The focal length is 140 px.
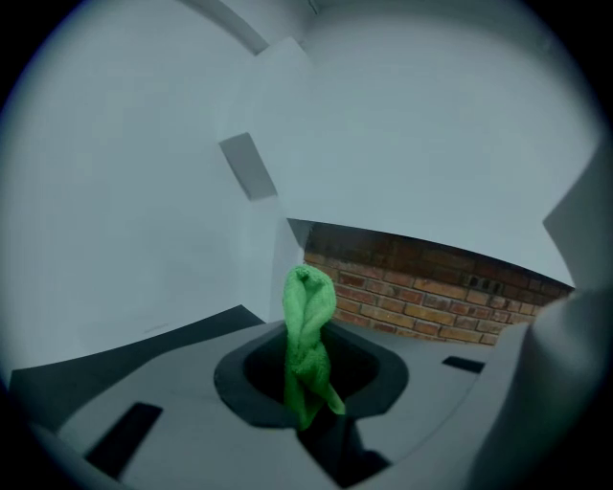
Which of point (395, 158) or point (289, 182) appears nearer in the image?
point (395, 158)

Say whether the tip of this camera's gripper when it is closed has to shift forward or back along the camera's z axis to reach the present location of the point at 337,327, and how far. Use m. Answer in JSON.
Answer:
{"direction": "back", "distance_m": 0.025}

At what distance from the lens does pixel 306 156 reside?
0.458 m

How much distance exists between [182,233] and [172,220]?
0.149 feet

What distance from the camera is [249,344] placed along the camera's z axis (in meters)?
0.067

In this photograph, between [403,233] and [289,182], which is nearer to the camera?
[403,233]

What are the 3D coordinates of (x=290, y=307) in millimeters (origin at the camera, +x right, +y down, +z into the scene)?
(-10, 42, 94)

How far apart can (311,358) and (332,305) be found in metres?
0.041

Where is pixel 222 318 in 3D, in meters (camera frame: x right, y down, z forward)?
(-0.139, 0.120, 0.208)

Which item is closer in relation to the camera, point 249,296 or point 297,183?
point 297,183

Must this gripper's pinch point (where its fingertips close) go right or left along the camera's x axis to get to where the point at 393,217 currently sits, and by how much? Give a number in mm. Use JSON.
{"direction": "right", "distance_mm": 240}

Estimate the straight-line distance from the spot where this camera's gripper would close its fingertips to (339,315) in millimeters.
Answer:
597

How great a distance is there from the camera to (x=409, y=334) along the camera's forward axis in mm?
484

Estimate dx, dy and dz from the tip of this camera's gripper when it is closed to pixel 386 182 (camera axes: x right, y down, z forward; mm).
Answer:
(224, -238, 255)

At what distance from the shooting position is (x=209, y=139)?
0.334 m

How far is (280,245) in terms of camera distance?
1.756 feet

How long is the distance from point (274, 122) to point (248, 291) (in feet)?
2.071

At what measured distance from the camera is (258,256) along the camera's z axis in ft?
1.768

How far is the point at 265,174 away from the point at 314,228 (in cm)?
32.0

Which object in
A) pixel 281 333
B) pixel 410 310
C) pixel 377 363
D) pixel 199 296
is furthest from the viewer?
pixel 410 310

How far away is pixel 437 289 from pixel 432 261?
0.114 meters

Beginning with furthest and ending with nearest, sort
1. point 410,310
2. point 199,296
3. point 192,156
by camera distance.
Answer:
1. point 410,310
2. point 199,296
3. point 192,156

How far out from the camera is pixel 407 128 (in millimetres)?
311

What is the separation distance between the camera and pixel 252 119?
30.4cm

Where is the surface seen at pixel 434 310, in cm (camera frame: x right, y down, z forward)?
(51.5, 25.7, 43.8)

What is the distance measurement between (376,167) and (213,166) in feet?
1.646

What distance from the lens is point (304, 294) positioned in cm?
10.0
